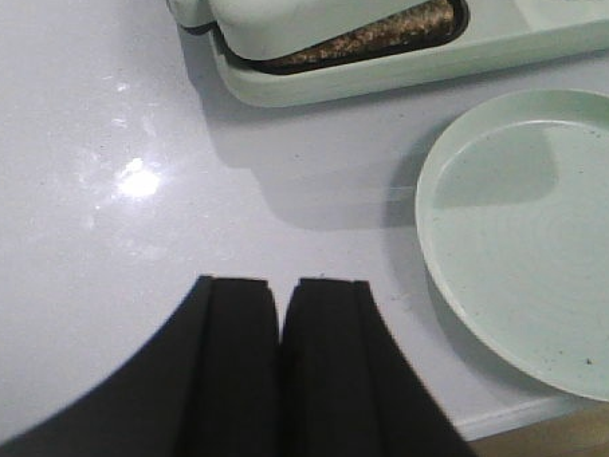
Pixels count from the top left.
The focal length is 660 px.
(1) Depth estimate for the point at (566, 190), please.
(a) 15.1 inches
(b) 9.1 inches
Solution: (a)
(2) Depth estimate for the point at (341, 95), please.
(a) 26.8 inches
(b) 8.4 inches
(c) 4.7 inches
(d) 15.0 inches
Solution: (d)
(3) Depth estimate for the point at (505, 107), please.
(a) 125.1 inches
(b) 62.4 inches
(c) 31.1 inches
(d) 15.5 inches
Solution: (d)
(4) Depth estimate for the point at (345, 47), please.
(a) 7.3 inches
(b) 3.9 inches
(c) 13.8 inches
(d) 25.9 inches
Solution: (c)
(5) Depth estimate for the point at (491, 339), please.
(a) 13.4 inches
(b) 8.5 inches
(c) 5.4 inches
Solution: (a)
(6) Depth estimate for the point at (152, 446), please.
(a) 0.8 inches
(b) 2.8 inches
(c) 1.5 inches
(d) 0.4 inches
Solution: (b)
